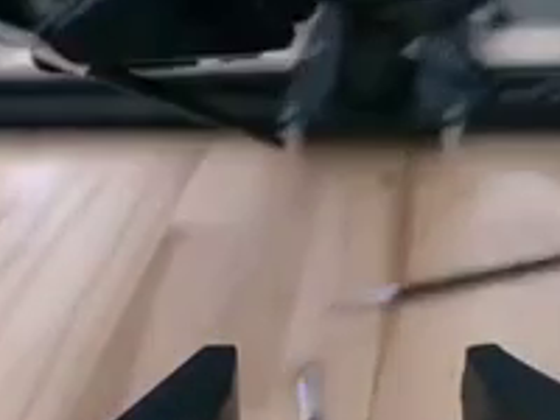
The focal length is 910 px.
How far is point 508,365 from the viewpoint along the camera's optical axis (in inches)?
3.84

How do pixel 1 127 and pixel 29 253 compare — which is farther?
pixel 1 127

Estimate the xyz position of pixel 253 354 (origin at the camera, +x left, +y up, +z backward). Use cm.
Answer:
(1.3, -7.1, -44.5)

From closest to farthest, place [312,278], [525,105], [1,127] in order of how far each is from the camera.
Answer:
1. [312,278]
2. [525,105]
3. [1,127]

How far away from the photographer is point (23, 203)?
23.25 inches

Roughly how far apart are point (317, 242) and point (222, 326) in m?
0.085

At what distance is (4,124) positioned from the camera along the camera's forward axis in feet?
2.258

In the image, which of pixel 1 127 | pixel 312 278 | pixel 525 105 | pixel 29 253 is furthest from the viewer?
pixel 1 127

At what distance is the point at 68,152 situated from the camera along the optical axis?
2.119 feet

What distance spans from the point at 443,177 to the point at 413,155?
1.39 inches

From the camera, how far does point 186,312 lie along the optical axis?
479mm

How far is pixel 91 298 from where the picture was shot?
0.497m

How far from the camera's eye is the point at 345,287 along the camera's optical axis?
1.588 ft

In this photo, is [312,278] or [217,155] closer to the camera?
[312,278]

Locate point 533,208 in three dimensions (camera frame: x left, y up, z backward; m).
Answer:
(-0.147, 0.001, -0.530)

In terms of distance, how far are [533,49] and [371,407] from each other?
39.9 cm

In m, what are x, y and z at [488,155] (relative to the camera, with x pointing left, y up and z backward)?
(-0.134, 0.035, -0.585)

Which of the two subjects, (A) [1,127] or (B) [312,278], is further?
(A) [1,127]

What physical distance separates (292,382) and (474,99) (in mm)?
265

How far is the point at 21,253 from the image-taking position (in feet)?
1.779

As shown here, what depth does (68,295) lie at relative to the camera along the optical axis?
0.501 metres

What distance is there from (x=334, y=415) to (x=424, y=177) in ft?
0.686

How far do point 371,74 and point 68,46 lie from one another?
0.365 metres
